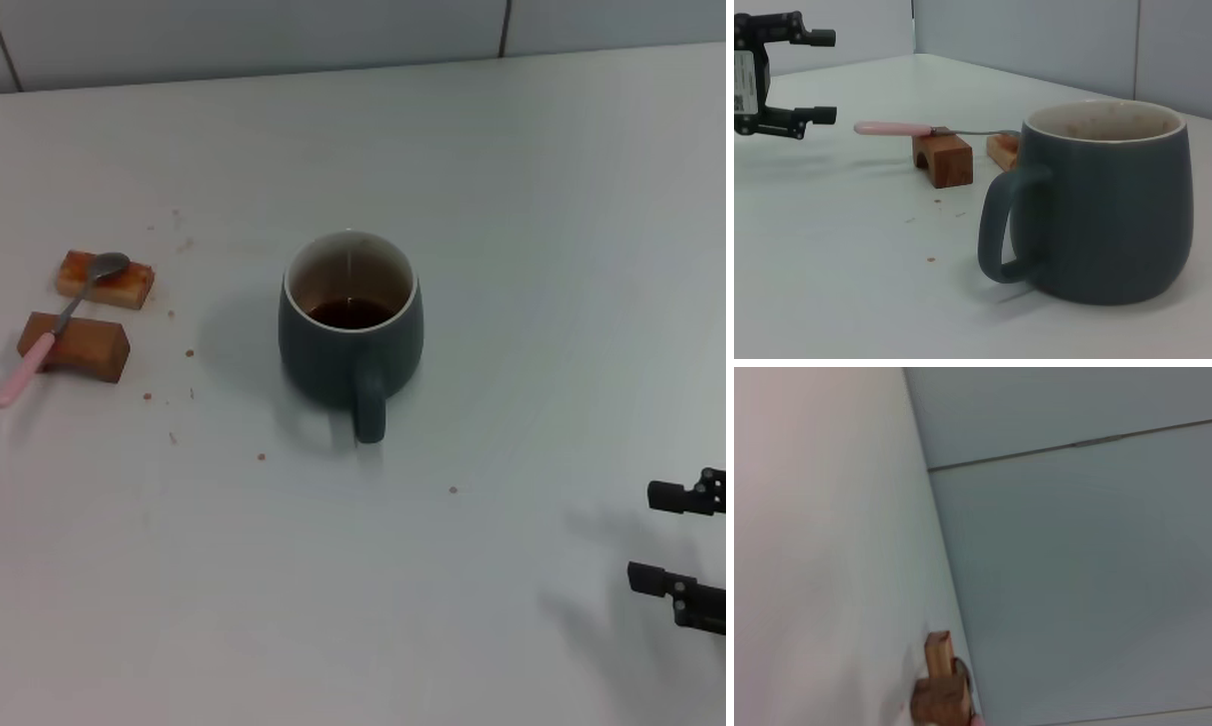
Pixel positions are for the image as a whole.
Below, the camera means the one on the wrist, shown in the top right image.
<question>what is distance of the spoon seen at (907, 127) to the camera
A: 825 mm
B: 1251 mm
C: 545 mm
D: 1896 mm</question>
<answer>C</answer>
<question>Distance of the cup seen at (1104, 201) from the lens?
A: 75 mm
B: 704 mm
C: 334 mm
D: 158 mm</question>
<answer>C</answer>
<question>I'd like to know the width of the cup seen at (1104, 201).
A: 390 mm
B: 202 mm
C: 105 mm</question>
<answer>C</answer>
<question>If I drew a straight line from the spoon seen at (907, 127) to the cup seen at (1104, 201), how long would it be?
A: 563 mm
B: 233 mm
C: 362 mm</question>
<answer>B</answer>
